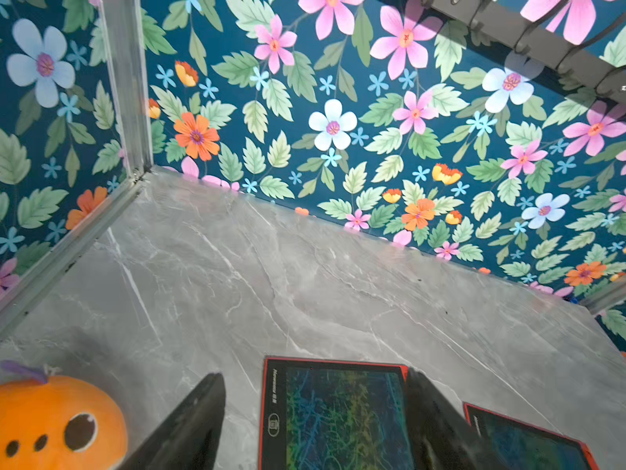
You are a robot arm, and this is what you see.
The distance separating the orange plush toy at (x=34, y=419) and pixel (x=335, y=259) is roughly 41.0 centimeters.
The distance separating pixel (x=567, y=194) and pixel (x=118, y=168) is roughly 87.7 centimeters.
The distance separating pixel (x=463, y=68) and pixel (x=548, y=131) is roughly 20.4 centimeters.
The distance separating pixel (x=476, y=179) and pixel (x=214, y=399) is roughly 58.8 centimeters.
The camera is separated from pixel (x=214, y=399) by 8.6 centimeters.
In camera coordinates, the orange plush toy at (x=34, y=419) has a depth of 18.5 centimeters.
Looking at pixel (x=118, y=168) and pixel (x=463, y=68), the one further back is pixel (x=118, y=168).
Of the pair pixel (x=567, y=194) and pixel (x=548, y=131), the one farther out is pixel (x=567, y=194).
